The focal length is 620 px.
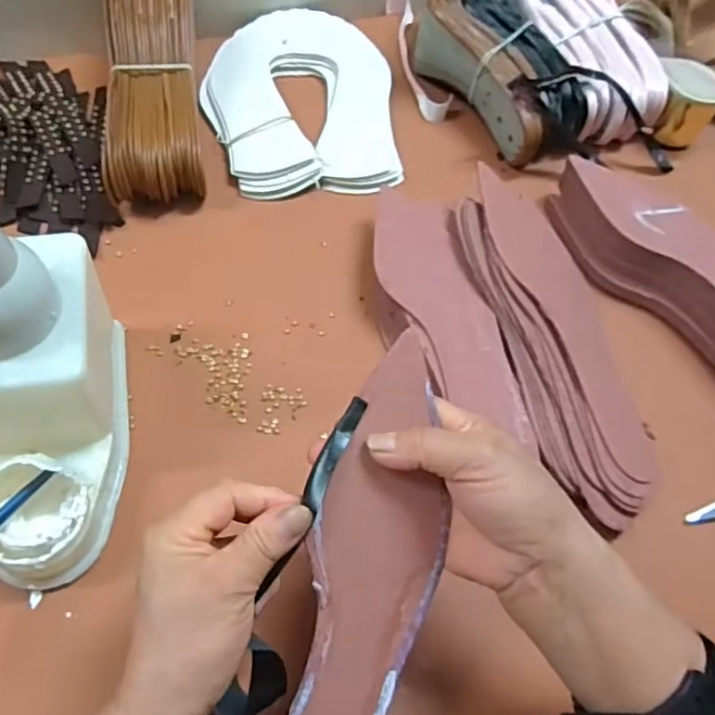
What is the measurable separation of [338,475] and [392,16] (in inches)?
23.80

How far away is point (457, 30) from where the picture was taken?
0.60 m

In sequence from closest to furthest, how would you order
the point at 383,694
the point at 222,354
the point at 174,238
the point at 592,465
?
the point at 383,694
the point at 592,465
the point at 222,354
the point at 174,238

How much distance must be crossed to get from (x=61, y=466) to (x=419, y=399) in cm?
21.8

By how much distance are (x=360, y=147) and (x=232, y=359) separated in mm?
250

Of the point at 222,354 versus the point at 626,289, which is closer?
the point at 222,354

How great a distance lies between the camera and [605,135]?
632 mm

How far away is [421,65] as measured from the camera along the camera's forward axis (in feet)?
2.18

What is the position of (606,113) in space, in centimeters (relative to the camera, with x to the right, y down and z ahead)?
(22.2, -22.0, 62.2)

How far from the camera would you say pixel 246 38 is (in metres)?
0.66

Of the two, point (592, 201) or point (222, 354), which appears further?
point (592, 201)

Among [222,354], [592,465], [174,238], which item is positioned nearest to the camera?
[592,465]

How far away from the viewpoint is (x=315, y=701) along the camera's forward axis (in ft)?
0.96

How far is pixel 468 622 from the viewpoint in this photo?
0.38 metres

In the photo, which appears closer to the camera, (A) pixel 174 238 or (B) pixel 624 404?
(B) pixel 624 404

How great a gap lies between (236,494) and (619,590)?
17.8 centimetres

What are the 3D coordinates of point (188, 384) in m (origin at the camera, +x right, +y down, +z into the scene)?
(-0.130, 0.022, 0.458)

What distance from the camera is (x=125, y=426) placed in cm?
42.9

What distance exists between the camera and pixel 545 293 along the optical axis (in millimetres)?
497

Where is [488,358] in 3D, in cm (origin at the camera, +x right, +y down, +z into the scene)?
(9.1, 0.3, 46.6)

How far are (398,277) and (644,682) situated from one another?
307mm

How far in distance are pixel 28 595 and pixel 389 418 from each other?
0.26 m

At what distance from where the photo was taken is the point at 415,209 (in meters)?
0.53
